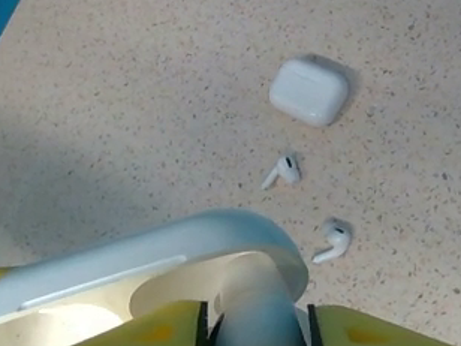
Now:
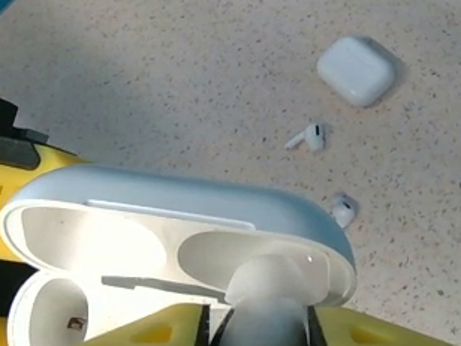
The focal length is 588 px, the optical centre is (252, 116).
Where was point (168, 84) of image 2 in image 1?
[131, 156]
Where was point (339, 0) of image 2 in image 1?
[272, 25]
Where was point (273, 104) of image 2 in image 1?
[238, 147]
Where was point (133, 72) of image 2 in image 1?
[94, 154]
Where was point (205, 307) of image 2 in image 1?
on the gripper
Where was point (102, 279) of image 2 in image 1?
out of view
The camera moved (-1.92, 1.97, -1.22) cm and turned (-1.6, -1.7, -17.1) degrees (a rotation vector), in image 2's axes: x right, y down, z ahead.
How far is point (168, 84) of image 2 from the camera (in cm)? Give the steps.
In image 1: (131, 156)
Lens distortion: small
Corrected for the turn = (131, 156) rotated by (1.6, 1.7, 17.1) degrees = (145, 105)
Shift in x = 145 - 168 = -23 px
Pixels from centre = 145 - 252 = -107 px
Depth = (focal length × move right - pixels from centre × move ahead) / shift = (588 × (-1.92) - (-107) × (-1.22)) / (-23) = (-1128.96 - 130.54) / (-23) = -1259.5 / (-23) = 54.8 cm
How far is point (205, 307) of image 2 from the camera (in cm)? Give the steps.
In image 1: it moves with the camera, so can't triangulate
Depth ≈ 8.7 cm
